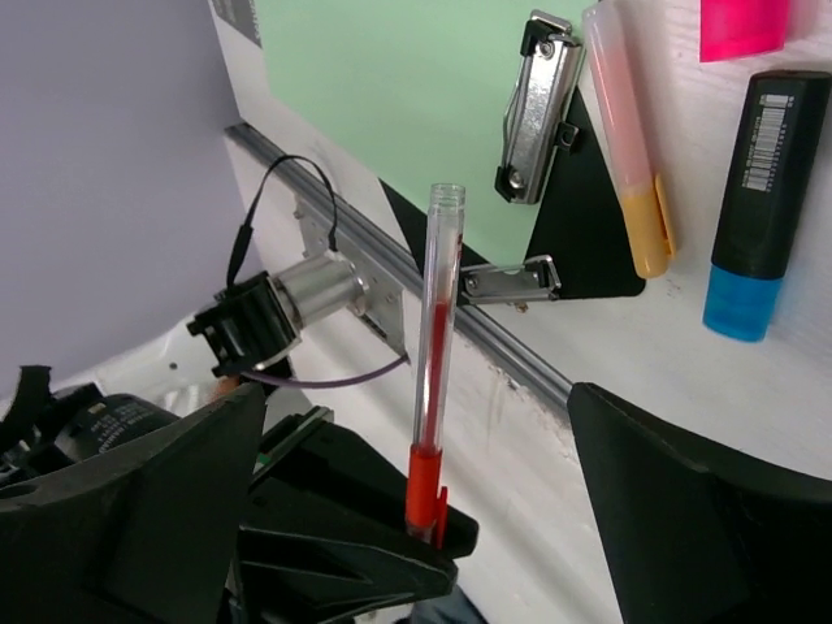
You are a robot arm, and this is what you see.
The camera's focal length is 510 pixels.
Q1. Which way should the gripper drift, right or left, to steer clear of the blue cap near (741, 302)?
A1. Left

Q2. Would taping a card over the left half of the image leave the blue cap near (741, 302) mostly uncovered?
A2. Yes

